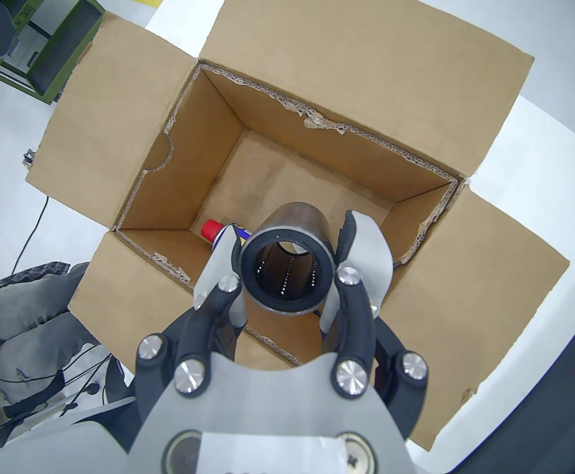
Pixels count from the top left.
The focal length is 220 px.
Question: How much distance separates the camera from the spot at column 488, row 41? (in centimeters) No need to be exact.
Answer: 16 centimeters

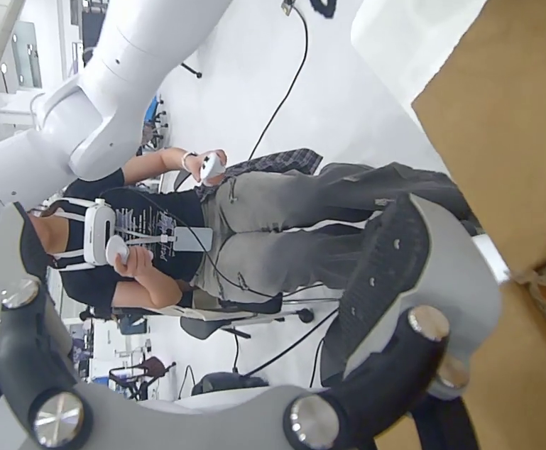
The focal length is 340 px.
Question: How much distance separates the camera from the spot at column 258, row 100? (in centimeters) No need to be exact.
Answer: 190 centimeters

